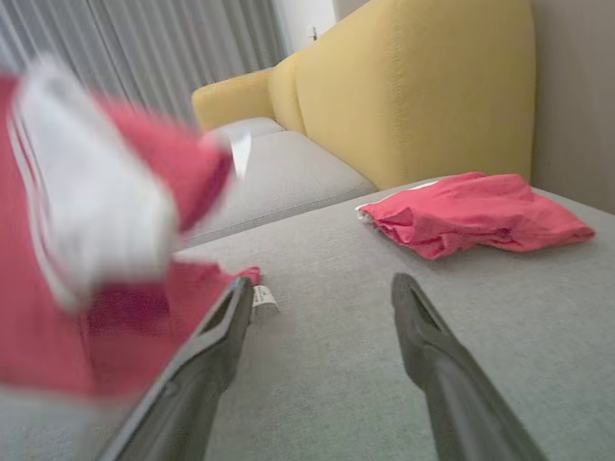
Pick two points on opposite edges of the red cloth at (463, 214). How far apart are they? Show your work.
Actual size ≈ 18.1 cm
Edges: (368, 222), (562, 207)
Size in pixels = √((562 − 368)² + (222 − 207)²) = 195 px
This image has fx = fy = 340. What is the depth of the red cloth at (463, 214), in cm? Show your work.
Distance from the camera = focal length × actual size / size in pixels = 340 × 18.1 / 195 = 31.6 cm
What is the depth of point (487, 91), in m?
0.62
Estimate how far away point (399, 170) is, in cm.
69.4
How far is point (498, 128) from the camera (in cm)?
66.2
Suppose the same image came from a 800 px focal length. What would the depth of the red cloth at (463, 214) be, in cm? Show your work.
Distance from the camera = focal length × actual size / size in pixels = 800 × 18.1 / 195 = 74.3 cm
